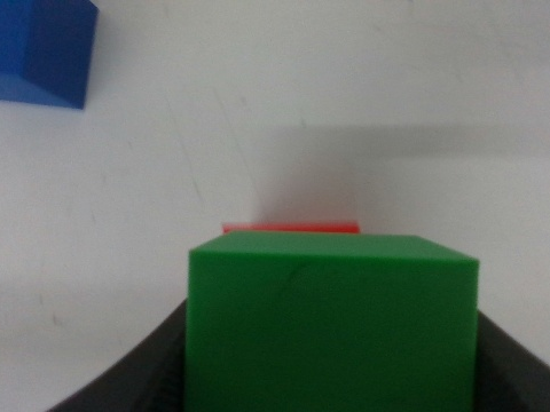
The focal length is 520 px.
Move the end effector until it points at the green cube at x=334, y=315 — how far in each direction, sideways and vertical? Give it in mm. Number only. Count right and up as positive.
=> [+2, +21]
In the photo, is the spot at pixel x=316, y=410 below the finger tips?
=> yes
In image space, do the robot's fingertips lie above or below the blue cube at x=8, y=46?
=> below
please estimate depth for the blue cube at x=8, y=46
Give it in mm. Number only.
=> 197
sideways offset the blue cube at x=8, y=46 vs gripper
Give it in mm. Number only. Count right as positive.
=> -113
